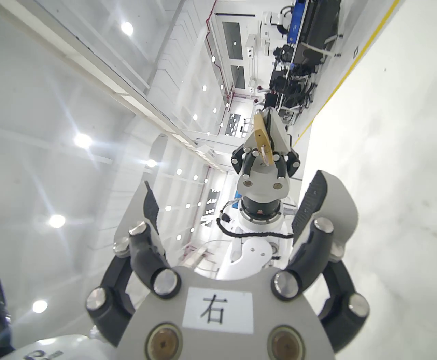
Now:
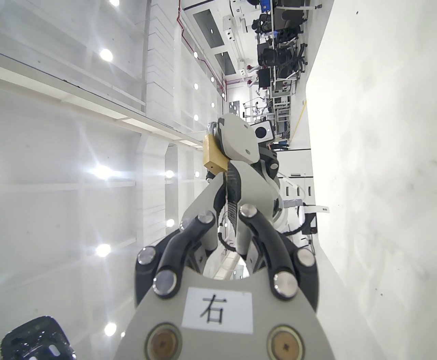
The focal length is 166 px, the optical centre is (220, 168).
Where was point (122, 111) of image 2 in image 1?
[124, 87]
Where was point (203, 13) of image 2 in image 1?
[232, 24]
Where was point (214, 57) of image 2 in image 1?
[230, 68]
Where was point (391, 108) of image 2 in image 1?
[393, 154]
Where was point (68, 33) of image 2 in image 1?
out of view
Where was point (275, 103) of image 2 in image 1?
hidden
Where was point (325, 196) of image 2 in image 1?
hidden
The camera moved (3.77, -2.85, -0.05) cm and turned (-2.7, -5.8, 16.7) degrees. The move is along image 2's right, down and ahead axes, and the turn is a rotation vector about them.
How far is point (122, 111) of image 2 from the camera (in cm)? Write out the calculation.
In image 1: (124, 87)
Lens distortion: small
Corrected for the turn = (124, 87) rotated by (2.7, 5.8, -16.7) degrees = (124, 110)
Disparity in x = 124 - 122 = 2 px, too small to triangulate
Depth by eye ≈ 279.4 cm
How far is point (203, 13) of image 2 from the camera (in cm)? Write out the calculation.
In image 1: (232, 24)
Lens distortion: too large to triangulate
Depth by eye ≈ 511.7 cm
